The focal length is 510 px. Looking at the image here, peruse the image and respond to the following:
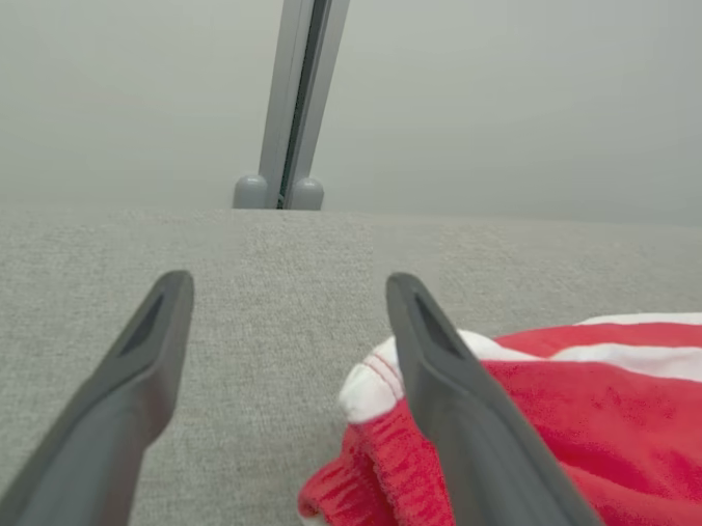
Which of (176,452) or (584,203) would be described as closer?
(176,452)

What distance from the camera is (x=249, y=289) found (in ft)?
0.763

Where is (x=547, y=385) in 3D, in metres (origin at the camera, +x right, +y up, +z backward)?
(0.056, -0.035, -0.152)

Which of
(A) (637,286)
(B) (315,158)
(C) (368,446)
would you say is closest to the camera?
(C) (368,446)

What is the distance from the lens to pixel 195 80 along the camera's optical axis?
50.8cm

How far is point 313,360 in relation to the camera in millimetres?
200

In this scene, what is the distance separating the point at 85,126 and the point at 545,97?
1.730 ft

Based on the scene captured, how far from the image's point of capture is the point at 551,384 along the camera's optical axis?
152 mm

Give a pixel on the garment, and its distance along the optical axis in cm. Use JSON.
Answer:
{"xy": [680, 474], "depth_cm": 15.9}

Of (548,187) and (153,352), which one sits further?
(548,187)

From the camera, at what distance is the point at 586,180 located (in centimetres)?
72.6

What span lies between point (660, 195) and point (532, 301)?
0.632 m

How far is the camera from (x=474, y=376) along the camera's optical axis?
0.080 m

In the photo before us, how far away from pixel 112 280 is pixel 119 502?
0.561ft

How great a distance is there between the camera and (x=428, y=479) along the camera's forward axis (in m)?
0.119

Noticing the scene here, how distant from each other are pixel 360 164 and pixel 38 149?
0.360 metres

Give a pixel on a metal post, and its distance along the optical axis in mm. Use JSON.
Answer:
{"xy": [306, 50], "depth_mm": 538}

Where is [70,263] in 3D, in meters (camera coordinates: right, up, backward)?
(-0.128, 0.000, -0.222)

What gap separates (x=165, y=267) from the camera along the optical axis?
23.6 centimetres
